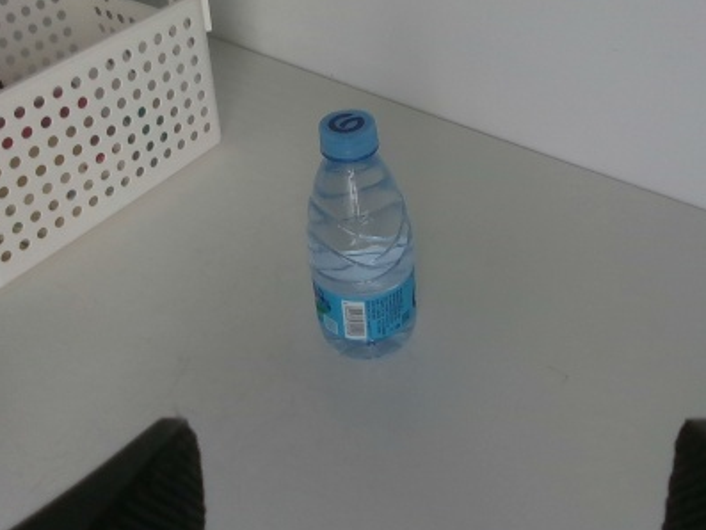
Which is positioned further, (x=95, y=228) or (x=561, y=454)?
(x=95, y=228)

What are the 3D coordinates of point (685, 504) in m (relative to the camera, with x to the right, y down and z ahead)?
(0.046, 0.033, 0.110)

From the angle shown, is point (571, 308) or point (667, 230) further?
point (667, 230)

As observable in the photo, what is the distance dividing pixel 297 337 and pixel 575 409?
187 mm

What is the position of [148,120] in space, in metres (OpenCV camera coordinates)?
(-0.163, -0.115, 0.647)

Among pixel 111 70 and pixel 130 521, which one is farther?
pixel 111 70

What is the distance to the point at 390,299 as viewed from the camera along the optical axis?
49.0cm

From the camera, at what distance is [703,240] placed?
1.954 ft

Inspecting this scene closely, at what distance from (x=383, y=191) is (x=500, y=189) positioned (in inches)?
9.02

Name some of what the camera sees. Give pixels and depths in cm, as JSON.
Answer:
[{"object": "dustbin", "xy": [24, 116], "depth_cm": 54.7}, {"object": "bottle", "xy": [361, 246], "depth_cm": 46.0}]

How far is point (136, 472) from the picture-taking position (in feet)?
0.32

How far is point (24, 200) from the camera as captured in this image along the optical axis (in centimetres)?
57.7

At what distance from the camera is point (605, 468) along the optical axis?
455 millimetres

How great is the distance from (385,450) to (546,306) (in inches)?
6.44

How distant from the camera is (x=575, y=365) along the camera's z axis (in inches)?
20.20

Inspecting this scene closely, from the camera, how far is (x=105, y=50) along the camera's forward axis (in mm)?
581

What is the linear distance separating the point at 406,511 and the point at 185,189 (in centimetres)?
35.8

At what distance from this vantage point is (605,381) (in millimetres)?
503
